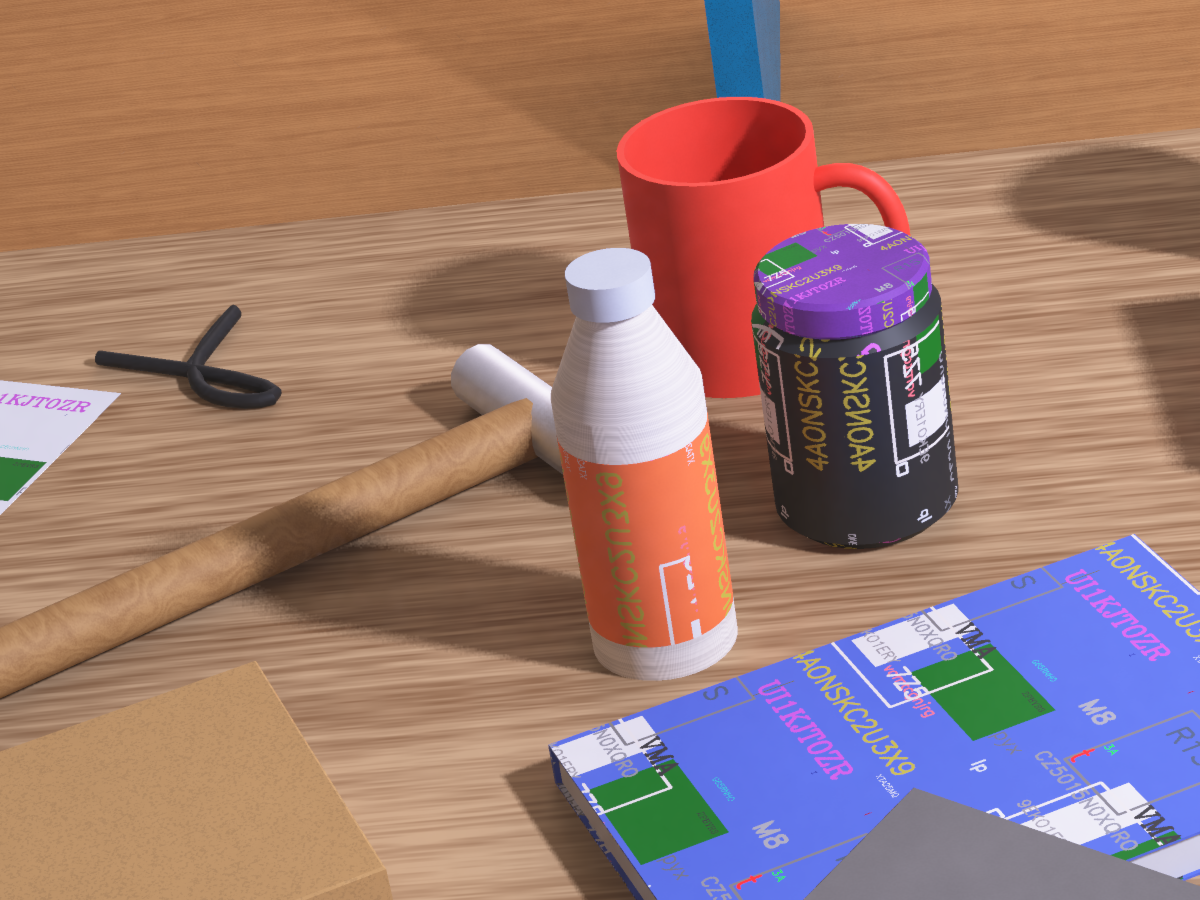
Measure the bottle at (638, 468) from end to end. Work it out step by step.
Physical size ≈ 16.3 cm
Edge pixels: (603, 249), (673, 678)
Size in the image = √((673 − 603)² + (678 − 249)²) = 435 px
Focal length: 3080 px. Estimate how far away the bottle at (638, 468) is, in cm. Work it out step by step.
Depth = focal length × physical size / size in the image = 3080 × 16.3 / 435 = 115.4 cm
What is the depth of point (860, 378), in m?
1.138
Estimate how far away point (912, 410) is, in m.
1.152
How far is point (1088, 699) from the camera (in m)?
1.055
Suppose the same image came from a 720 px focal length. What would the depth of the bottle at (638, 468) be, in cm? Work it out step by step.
Depth = focal length × physical size / size in the image = 720 × 16.3 / 435 = 27.0 cm
